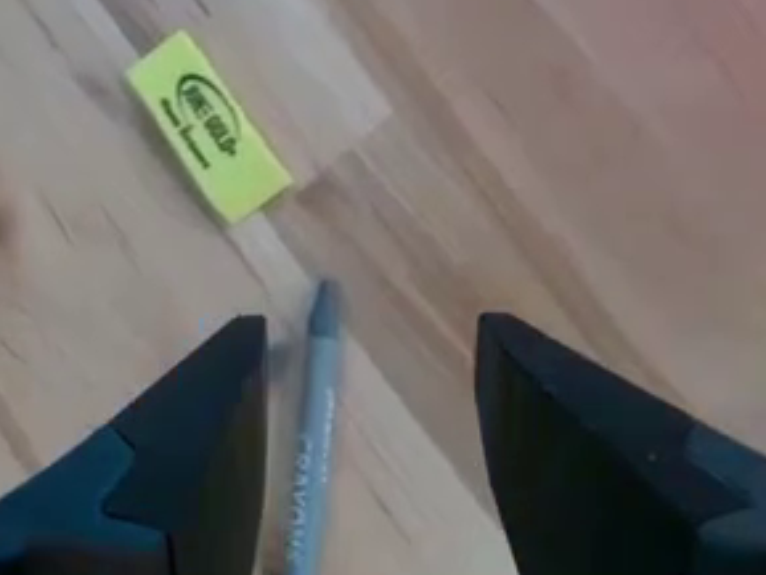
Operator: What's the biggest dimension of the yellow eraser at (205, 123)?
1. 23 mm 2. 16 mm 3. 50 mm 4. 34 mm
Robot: 3
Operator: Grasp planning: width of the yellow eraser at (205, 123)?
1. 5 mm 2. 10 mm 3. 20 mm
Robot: 3
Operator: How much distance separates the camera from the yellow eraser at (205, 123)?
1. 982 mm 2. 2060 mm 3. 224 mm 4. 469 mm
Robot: 3
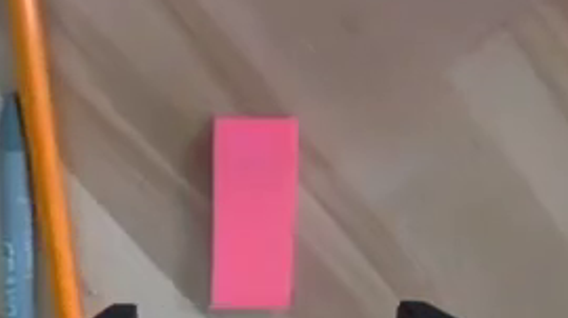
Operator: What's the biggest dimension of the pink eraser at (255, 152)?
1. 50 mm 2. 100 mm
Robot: 1
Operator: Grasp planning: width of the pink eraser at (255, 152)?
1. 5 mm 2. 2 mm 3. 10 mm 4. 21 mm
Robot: 4
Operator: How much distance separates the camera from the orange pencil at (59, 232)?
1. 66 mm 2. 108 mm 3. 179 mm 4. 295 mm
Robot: 3
